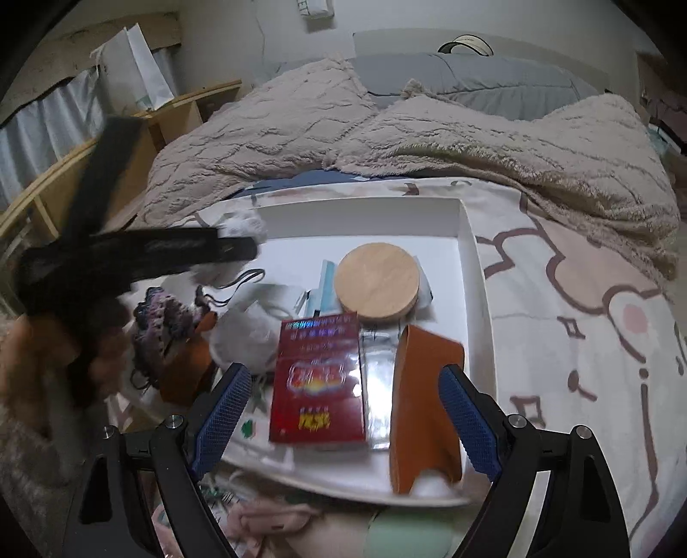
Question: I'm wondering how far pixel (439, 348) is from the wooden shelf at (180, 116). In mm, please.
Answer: 1181 millimetres

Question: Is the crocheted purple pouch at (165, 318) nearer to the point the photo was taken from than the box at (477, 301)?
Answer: no

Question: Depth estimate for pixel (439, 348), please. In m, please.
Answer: 0.165 metres

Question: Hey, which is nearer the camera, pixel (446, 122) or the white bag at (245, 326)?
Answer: the white bag at (245, 326)

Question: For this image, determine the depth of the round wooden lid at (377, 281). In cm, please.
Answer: 20.2 centimetres

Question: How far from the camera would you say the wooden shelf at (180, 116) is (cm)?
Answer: 72.2 centimetres

